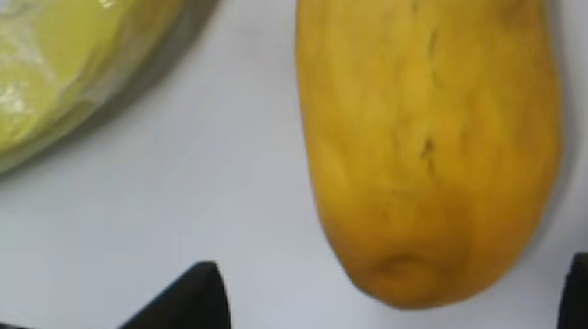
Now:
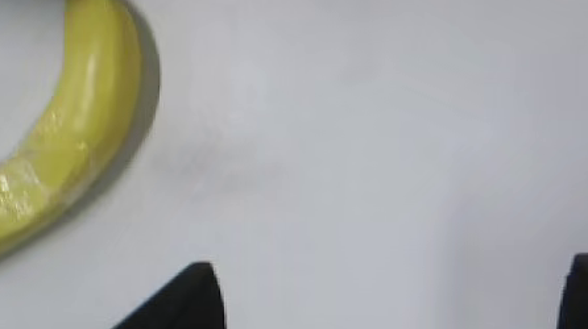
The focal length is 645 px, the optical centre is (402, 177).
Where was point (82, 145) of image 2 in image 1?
[108, 1]
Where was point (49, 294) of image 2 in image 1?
[81, 226]
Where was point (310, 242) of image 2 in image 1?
hidden
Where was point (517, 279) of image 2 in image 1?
out of view
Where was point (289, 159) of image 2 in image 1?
hidden
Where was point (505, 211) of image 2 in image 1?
out of view
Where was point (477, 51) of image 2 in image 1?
out of view
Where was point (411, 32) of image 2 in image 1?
out of view
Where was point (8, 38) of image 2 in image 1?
out of view
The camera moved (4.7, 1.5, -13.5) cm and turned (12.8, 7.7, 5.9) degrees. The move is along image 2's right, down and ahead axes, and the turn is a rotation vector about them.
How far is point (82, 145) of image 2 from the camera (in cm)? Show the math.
In image 1: (108, 1)
Lens distortion: small
Without the rotation = (108, 1) rotated by (-12.8, -7.7, -5.9) degrees = (-3, 178)
Disparity in x = -3 - 82 = -85 px
Pixels from centre = -3 - 402 = -405 px
Depth = (focal length · move right - pixels from centre · move ahead) / disparity = (645 · 4.7 - (-405) · (-13.5)) / (-85) = (3031.5 - 5467.5) / (-85) = -2436 / (-85) = 28.7 cm
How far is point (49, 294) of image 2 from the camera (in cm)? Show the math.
In image 1: (81, 226)
Lens distortion: small
Without the rotation = (81, 226) rotated by (-12.8, -7.7, -5.9) degrees = (-41, 430)
Disparity in y = 430 - 294 = 136 px
Pixels from centre = 430 - 177 = 253 px
Depth = (focal length · move down - pixels from centre · move ahead) / disparity = (645 · 1.5 - 253 · (-13.5)) / 136 = (967.5 - (-3415.5)) / 136 = 4383 / 136 = 32.2 cm
